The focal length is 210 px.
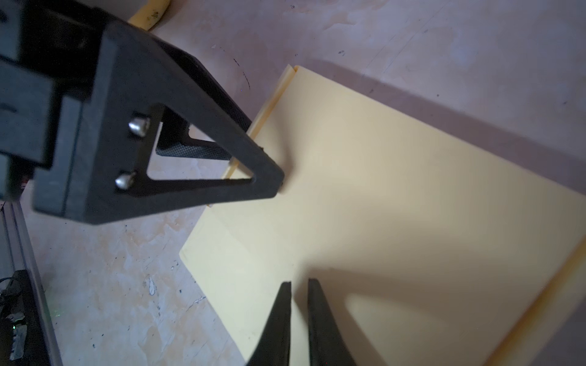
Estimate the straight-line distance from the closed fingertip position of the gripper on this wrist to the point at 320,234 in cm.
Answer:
2.8

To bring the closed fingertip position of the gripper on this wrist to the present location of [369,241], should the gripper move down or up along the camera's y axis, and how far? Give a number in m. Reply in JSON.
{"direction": "up", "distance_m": 0.024}

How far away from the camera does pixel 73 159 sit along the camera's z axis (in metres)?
0.067

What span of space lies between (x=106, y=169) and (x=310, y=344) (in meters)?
0.098

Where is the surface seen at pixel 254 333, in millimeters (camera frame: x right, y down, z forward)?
(-22, 77, 108)

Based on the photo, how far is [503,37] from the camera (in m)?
0.121

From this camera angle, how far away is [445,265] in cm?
8.1

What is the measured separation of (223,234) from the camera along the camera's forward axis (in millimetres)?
127

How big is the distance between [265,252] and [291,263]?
1.6cm

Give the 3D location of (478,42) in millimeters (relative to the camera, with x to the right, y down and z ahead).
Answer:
(111, -78, 126)

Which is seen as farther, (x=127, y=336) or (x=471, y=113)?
(x=127, y=336)

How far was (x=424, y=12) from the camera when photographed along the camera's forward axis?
143 millimetres

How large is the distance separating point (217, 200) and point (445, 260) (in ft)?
0.331

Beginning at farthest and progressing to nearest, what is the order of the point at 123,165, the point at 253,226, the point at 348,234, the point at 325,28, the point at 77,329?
1. the point at 77,329
2. the point at 325,28
3. the point at 253,226
4. the point at 348,234
5. the point at 123,165

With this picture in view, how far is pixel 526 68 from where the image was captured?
4.48 inches

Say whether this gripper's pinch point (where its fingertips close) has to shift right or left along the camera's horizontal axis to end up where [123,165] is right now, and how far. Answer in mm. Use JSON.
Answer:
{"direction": "left", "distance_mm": 61}

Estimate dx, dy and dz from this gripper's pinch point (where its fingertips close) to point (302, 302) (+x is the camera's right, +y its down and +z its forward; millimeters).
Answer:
(4, 6, 6)

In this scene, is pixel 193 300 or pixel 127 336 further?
pixel 127 336

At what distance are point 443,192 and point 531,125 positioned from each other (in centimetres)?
7.5

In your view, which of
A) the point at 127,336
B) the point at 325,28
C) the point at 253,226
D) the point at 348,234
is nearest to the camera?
the point at 348,234

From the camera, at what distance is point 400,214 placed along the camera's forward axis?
0.294ft

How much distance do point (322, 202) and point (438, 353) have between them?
0.230 ft

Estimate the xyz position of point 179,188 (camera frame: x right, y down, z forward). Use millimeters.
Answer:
(-52, 4, 91)

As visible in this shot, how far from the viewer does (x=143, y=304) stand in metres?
0.203

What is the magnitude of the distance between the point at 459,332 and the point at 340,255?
0.049m

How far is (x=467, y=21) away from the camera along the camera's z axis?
0.428 ft

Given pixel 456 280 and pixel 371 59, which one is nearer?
pixel 456 280
